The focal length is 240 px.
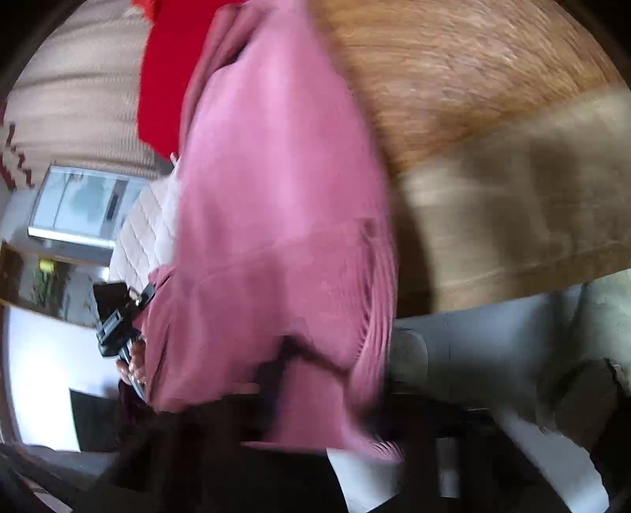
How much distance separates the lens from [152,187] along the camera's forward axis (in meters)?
0.913

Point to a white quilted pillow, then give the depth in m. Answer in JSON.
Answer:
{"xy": [146, 237], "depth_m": 0.814}

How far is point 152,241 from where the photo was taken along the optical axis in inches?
31.61

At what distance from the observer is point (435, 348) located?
0.409m

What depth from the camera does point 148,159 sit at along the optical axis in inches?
44.91

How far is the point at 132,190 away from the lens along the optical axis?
1.160 m

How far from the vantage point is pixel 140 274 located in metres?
0.771

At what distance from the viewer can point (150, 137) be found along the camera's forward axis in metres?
0.783

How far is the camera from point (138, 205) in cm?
89.2

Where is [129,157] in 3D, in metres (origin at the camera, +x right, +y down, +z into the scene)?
(-1.237, -0.786, 1.058)
